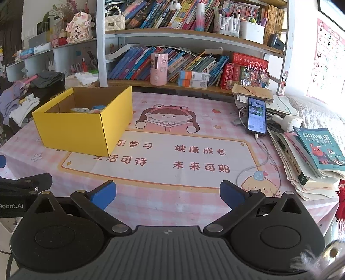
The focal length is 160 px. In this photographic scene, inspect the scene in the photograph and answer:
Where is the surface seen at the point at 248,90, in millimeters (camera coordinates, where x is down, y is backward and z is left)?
(-226, -599, -349)

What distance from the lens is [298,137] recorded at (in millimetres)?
375

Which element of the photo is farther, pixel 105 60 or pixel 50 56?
pixel 50 56

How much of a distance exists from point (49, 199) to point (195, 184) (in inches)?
11.53

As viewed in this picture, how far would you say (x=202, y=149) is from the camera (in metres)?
0.422

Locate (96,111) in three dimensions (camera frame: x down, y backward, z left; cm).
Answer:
(-8.6, -39.8, 19.0)

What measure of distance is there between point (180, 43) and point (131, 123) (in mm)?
633

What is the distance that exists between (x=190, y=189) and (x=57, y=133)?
0.355 meters

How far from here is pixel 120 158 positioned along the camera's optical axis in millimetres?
375

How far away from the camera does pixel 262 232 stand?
49 mm

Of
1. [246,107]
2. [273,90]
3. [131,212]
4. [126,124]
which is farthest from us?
[273,90]

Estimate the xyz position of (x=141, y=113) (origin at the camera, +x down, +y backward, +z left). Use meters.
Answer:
(-0.112, -0.582, 0.096)

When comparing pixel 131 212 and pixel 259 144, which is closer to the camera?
pixel 131 212

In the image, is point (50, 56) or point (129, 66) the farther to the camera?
point (50, 56)

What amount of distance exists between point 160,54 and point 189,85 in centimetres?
21.0

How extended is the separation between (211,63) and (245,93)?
0.903 ft

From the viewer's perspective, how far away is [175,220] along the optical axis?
0.257m

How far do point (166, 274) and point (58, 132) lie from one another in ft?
1.391

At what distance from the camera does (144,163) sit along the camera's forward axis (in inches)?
14.47

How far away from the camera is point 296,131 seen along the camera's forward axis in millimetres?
386

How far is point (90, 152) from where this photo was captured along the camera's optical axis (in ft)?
1.220

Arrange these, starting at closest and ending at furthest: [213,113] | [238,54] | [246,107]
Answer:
[246,107] → [213,113] → [238,54]

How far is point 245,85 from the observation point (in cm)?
70.1
